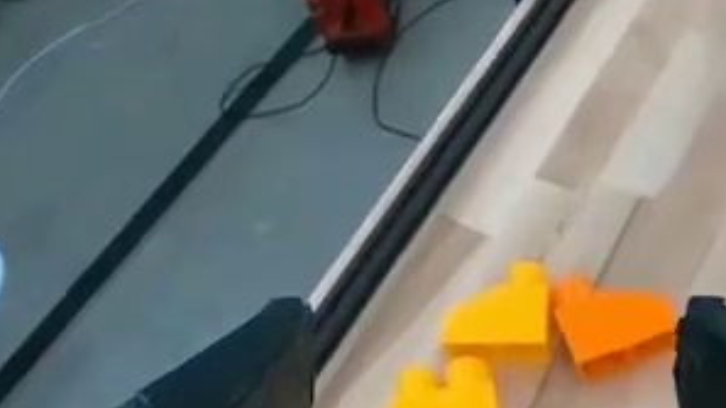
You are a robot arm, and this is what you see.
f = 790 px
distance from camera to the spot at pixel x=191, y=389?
Depth: 0.077m.

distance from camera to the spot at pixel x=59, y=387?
Depth: 1.682m.

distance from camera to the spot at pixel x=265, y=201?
Depth: 1.776m.

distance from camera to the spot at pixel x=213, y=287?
Depth: 1.689m.

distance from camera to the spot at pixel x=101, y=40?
Depth: 2.310m.

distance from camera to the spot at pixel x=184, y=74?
Depth: 2.102m.

